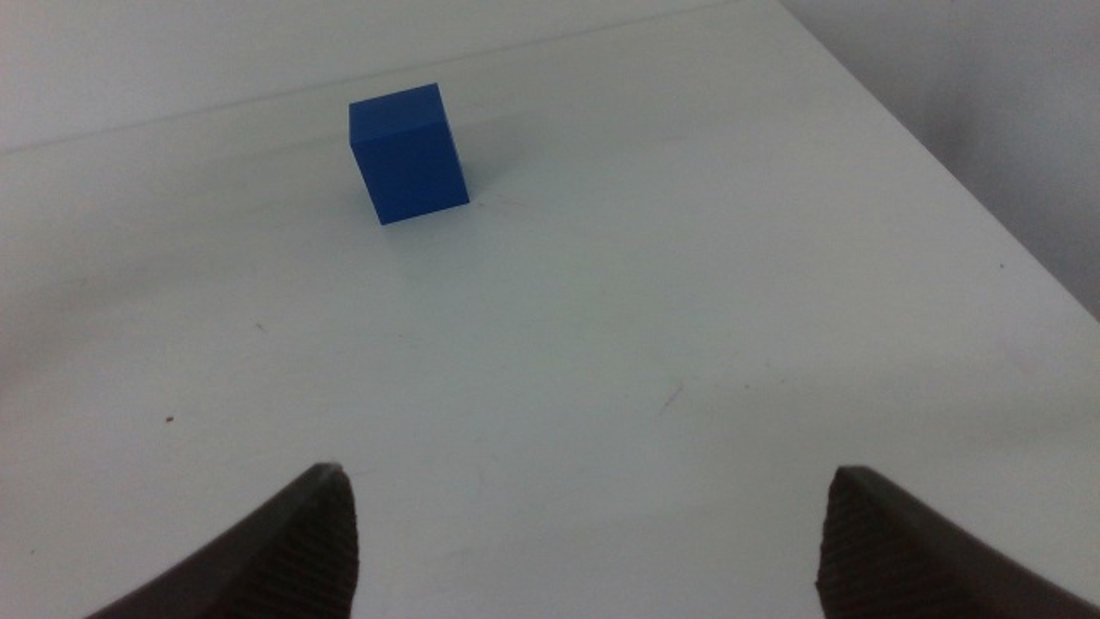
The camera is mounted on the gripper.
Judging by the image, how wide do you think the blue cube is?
about 5.1 centimeters
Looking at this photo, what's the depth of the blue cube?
about 41.1 centimeters
